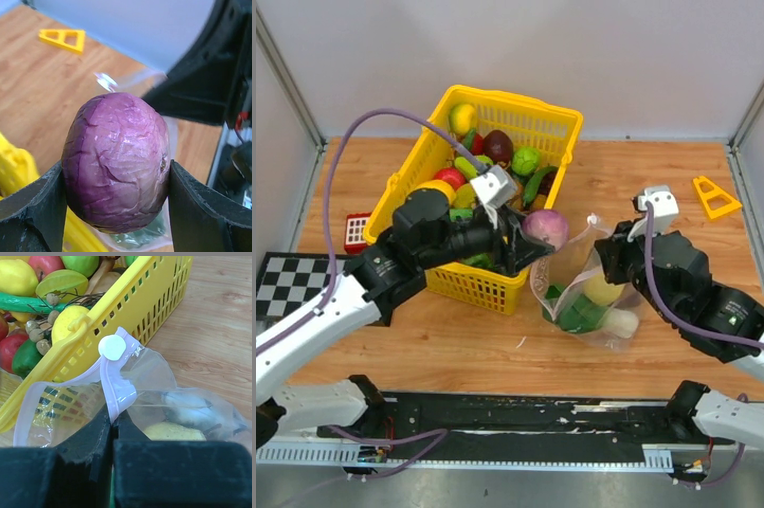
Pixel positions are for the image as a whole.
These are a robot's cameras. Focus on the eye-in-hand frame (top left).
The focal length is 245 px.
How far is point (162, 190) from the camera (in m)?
0.122
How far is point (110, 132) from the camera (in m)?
0.109
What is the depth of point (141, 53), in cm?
78.5
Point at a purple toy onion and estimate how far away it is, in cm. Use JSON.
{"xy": [116, 163], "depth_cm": 10.7}
